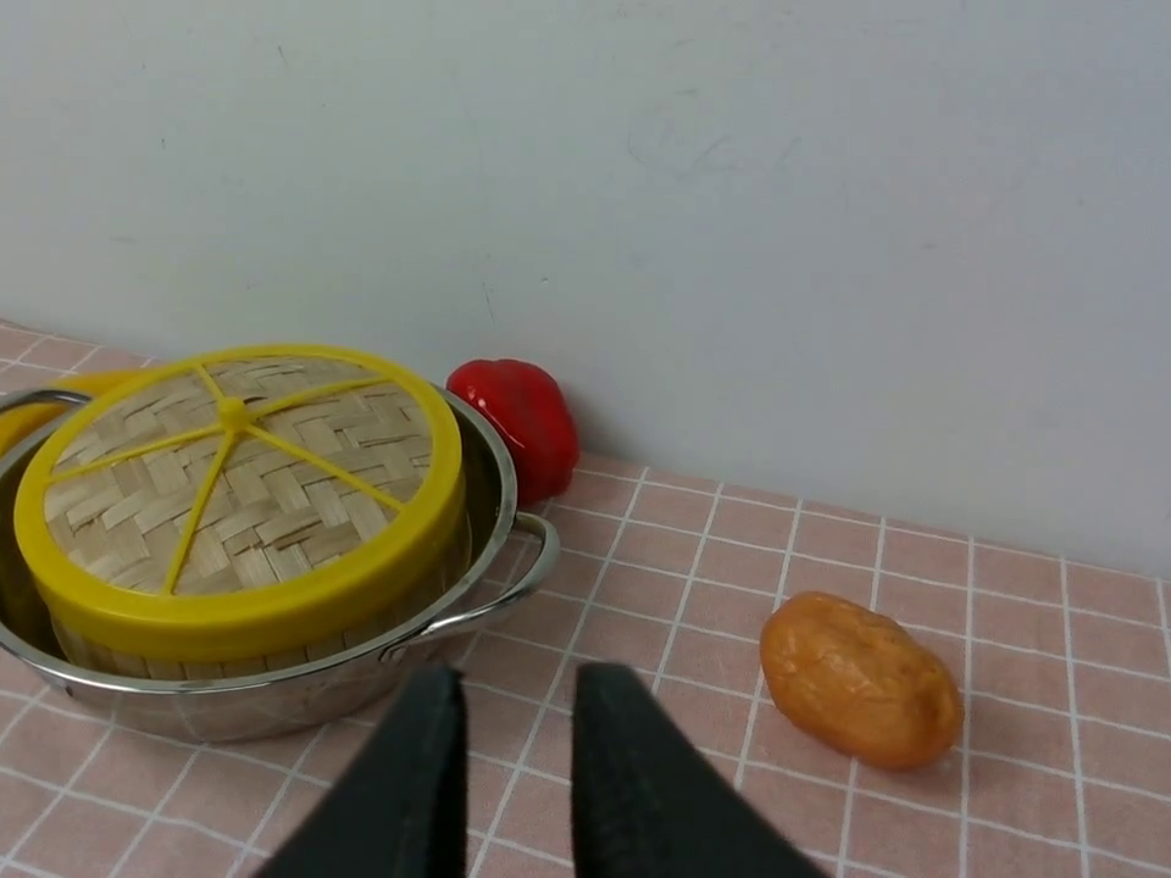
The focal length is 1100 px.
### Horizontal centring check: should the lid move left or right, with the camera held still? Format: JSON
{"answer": "right"}

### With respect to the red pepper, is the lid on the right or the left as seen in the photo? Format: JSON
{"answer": "left"}

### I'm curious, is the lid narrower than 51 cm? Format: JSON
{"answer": true}

